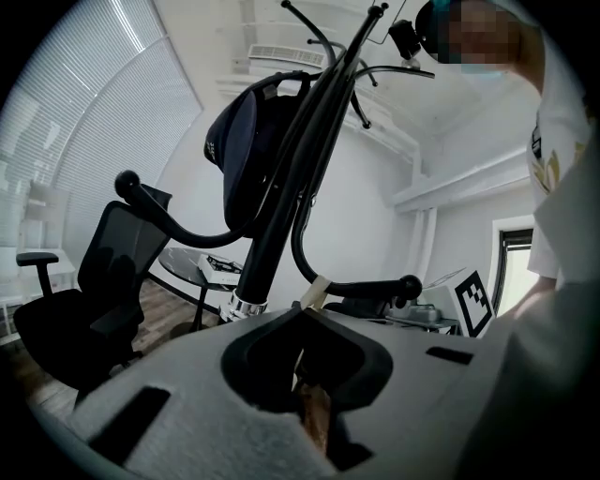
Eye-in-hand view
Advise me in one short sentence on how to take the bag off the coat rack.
Lift the bag up by its strap until it clears the hook, then move it away from the rack.
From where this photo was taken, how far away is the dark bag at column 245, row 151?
About 83 mm.
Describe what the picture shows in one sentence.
A fisheye view of a bright white room shows a dark bag hanging on a black coat rack, with an office chair and a small round table to the left and a person leaning in at the right.
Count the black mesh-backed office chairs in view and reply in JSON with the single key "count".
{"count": 1}
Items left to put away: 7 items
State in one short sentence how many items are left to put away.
There are 7 items left to put away.
